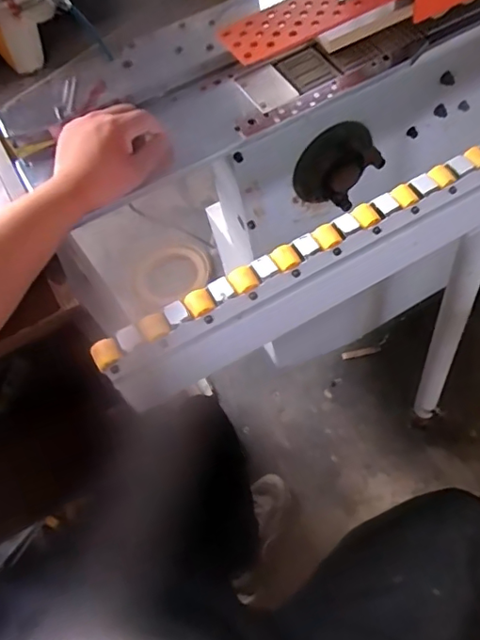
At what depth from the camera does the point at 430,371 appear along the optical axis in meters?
1.008

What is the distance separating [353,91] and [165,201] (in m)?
1.066

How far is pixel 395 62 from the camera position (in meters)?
0.667

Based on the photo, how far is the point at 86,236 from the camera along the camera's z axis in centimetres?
160.5

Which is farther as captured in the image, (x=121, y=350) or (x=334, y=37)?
(x=334, y=37)

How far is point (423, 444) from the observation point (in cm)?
129.0

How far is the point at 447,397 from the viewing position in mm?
1318

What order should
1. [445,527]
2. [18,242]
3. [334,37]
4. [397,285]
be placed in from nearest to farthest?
[18,242]
[445,527]
[334,37]
[397,285]

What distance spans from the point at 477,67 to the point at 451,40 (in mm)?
92

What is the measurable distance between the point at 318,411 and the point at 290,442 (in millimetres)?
108

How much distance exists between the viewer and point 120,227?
1.617 metres

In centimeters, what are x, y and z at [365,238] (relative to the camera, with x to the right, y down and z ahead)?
(13.6, -8.7, 55.0)

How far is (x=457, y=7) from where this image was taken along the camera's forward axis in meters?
0.646

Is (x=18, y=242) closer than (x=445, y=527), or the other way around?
(x=18, y=242)

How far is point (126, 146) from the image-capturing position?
0.581 metres

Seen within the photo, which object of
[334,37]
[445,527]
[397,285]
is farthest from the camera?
[397,285]

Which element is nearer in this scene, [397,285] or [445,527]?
[445,527]

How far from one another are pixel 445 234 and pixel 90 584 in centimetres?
83.5

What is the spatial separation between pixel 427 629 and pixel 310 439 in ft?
2.774

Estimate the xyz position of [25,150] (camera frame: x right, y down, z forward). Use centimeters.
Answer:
(-26.0, -21.2, 68.2)

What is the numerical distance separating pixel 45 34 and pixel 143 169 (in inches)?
79.78

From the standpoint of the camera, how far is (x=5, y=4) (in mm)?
2103

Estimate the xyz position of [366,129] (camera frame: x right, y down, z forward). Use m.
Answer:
(0.179, -0.265, 0.717)
